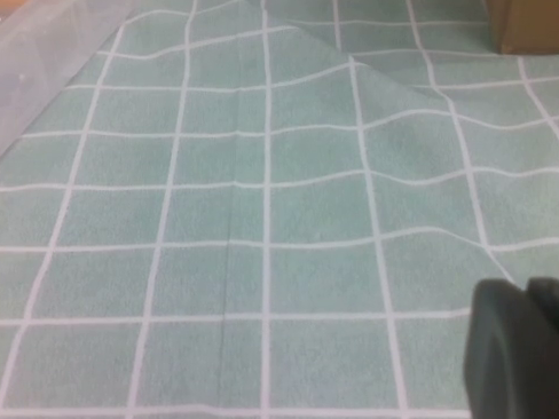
Question: Determine whether the surface at (206, 115) is positioned at a distance of less than 0.3 m from the camera.
Answer: no

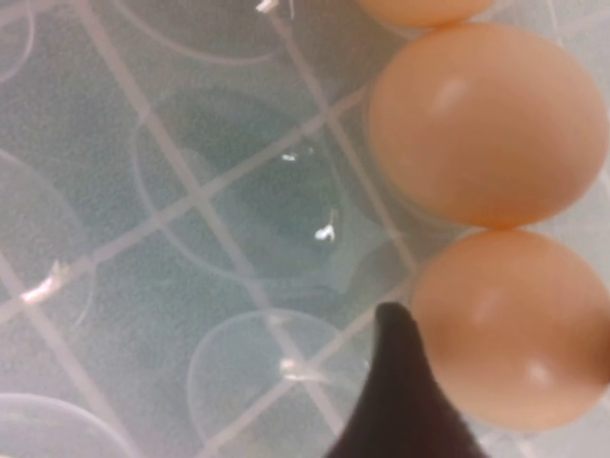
Question: Determine whether the surface at (153, 158) is positioned at a distance of less than 0.2 m from the camera.
Answer: yes

